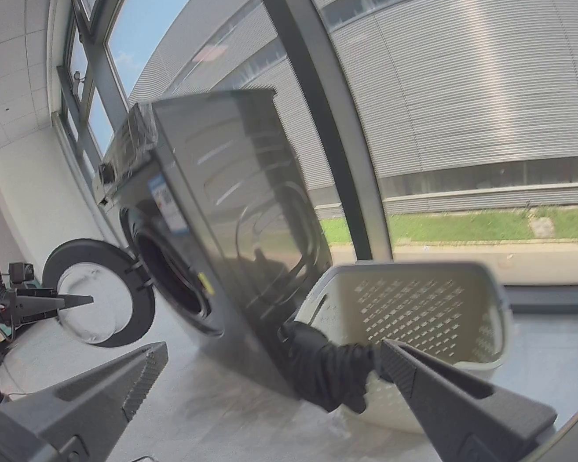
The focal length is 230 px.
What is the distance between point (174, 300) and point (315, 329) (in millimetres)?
521

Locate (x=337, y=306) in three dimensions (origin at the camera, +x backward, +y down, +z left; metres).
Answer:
(-0.581, 0.197, -0.129)

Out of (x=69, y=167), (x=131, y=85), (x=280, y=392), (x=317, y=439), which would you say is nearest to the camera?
(x=317, y=439)

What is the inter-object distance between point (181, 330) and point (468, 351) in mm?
1246

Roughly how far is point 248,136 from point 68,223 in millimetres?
5188

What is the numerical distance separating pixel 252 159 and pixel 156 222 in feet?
0.81

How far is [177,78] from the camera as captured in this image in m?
0.92

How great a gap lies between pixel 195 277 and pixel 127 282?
449 mm

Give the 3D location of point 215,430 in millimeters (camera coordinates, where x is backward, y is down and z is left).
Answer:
(-570, 645, 225)

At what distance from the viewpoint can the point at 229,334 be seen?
52.9 cm

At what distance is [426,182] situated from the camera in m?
0.59

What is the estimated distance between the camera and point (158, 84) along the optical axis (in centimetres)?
101.9

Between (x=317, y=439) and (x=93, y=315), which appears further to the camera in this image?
(x=93, y=315)

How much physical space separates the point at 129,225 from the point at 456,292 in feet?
2.81

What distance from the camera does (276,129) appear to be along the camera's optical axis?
574 millimetres

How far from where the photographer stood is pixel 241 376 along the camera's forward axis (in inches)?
28.77

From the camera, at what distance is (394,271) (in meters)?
0.50

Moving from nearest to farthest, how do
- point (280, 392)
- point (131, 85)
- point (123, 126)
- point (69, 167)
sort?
point (123, 126)
point (280, 392)
point (131, 85)
point (69, 167)

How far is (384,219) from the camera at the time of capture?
70.4cm

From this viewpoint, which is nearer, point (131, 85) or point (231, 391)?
point (231, 391)

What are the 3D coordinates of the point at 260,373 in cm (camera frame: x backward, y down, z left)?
(-58.1, 40.3, 7.5)

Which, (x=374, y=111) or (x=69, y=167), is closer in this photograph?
(x=374, y=111)

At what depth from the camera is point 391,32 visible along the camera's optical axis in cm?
43.6
